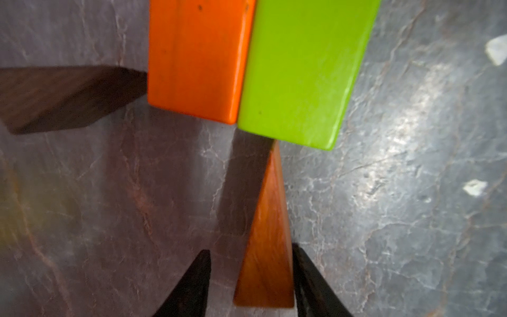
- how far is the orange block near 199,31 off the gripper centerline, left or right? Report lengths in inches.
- Probably 0.6 in left.
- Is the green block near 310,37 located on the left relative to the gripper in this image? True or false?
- False.
